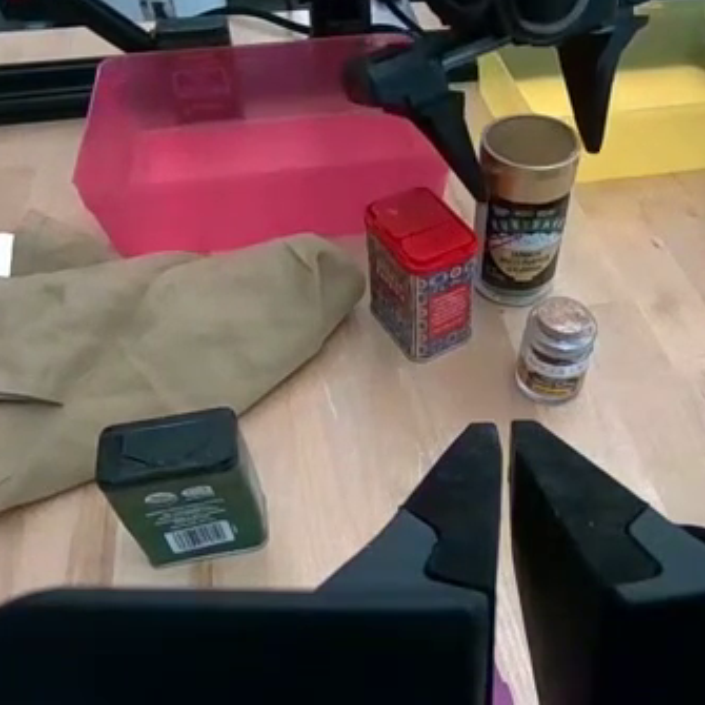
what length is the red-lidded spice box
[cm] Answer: 10.3 cm
